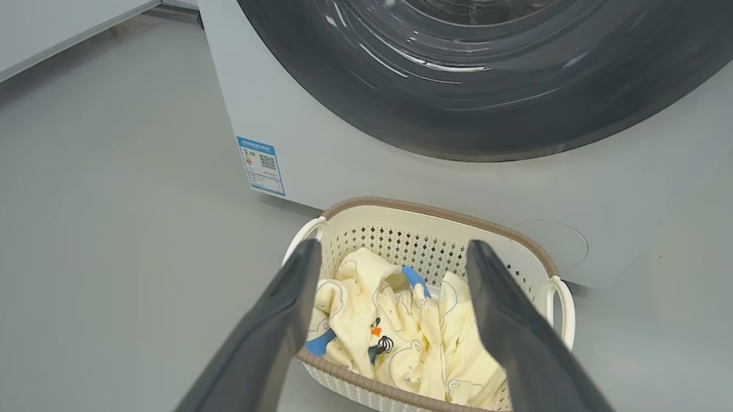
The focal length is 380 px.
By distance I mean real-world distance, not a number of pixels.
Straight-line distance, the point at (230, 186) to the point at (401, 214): 36 cm.
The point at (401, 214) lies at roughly 48 cm from the camera.
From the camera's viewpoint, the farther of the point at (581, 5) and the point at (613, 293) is the point at (613, 293).
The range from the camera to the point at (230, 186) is 70 cm.
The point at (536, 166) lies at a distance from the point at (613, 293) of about 28 cm.
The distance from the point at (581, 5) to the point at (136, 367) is 62 cm.
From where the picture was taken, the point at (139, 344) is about 50 cm away.
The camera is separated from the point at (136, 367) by 48 cm.
